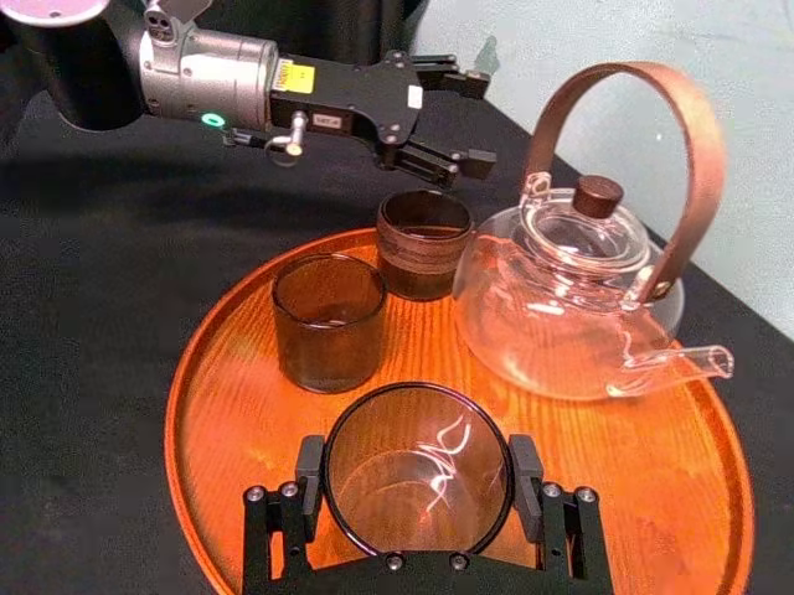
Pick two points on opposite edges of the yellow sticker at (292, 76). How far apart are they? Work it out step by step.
Real size ≈ 2.5 cm
Edge pixels: (276, 74), (314, 80)
Apparent size = √((314 − 276)² + (80 − 74)²) = 38 px
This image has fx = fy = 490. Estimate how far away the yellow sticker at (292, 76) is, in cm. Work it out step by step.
Distance = focal length × real size ÷ apparent size = 490 × 2.5 ÷ 38 = 32.2 cm
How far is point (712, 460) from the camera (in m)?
0.29
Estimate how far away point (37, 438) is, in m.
0.27
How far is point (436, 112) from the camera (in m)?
0.69
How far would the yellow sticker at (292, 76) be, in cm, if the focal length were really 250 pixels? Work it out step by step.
Distance = focal length × real size ÷ apparent size = 250 × 2.5 ÷ 38 = 16.4 cm
